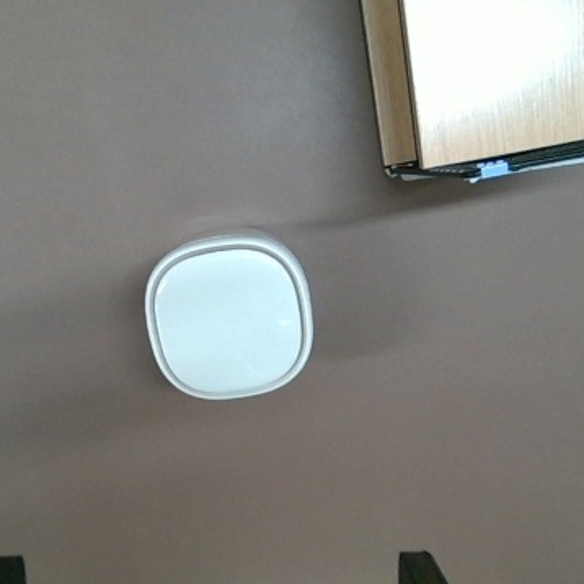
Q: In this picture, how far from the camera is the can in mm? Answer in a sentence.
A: The camera is separated from the can by 506 mm.
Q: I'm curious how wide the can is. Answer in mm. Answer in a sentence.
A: The breadth of the can is about 135 mm.
